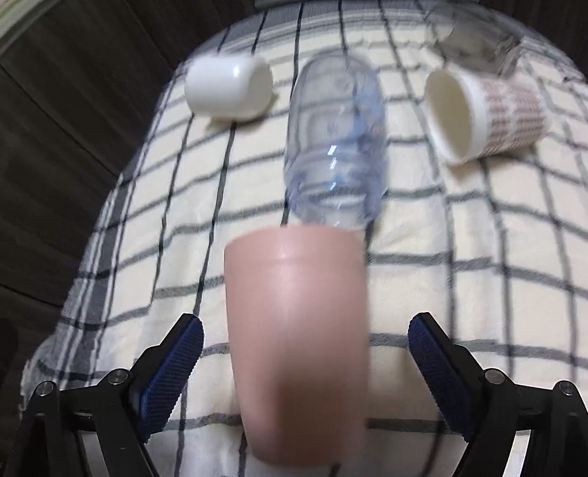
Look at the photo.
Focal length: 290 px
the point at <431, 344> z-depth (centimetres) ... 8.9
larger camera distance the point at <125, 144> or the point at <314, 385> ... point at <125, 144>
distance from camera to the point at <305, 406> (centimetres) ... 10.2
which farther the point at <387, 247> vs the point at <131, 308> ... point at <131, 308>
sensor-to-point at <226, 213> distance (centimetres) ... 22.2
